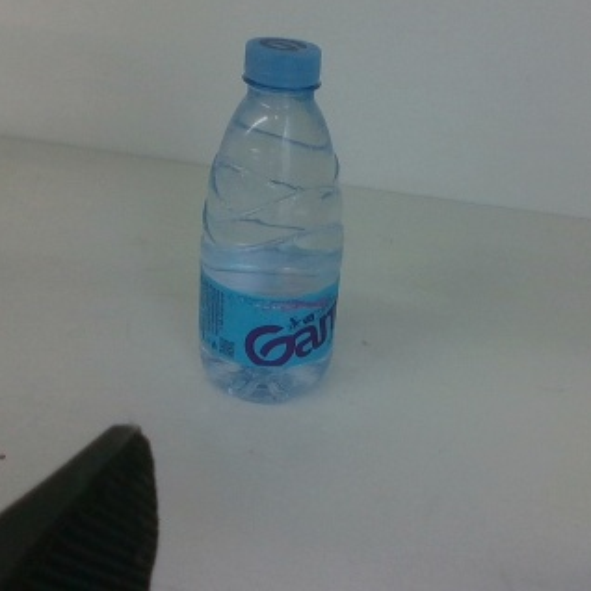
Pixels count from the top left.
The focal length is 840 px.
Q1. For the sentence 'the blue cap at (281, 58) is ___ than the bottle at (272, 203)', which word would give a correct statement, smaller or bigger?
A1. smaller

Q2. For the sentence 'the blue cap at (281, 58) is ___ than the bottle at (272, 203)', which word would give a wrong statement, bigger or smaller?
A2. bigger

